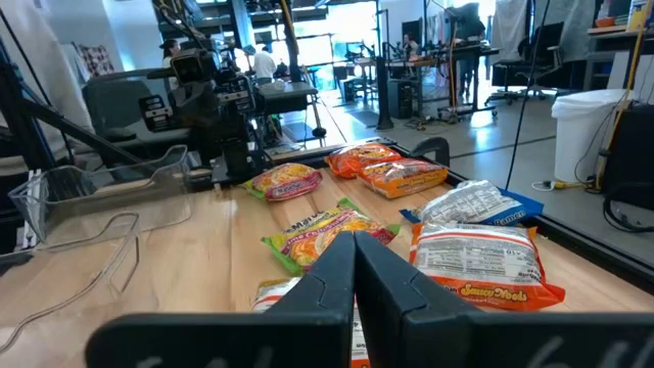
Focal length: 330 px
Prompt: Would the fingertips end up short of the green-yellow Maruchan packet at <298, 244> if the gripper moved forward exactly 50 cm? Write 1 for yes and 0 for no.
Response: 0

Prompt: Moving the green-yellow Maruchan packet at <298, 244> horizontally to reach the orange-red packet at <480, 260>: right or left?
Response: right

